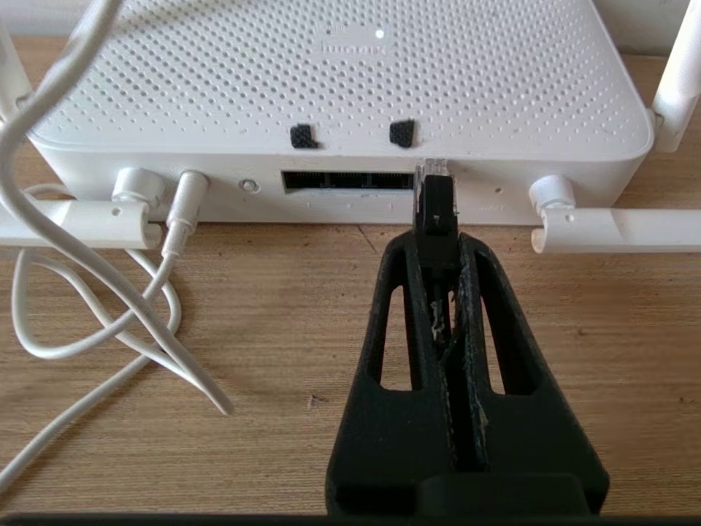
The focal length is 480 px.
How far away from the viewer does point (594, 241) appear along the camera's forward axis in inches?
5.25

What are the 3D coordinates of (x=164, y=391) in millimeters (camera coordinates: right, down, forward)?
(-50, 35, 134)

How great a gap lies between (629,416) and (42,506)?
153 millimetres

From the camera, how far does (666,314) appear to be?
0.465 ft

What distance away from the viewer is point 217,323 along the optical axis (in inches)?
5.73

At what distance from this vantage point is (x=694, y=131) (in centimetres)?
19.1

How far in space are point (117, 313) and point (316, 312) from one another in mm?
59

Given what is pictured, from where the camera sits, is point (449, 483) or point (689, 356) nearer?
point (449, 483)

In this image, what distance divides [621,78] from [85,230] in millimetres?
173

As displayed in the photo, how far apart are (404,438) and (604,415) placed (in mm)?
84

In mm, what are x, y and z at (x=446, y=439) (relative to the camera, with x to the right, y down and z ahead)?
(15, 27, 73)

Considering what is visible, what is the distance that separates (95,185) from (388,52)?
0.10m

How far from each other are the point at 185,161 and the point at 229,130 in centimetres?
1.6

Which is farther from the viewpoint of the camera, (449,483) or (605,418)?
(605,418)

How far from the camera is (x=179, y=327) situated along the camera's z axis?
145mm

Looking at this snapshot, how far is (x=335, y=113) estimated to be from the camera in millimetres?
145

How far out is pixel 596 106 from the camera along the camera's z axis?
145 mm

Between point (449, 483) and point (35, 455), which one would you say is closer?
point (449, 483)

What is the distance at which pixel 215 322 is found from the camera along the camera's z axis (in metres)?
0.15

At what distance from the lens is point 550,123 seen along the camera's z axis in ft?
0.46

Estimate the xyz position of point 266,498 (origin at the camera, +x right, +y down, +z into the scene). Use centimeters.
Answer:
(-2.0, 5.7, 11.8)
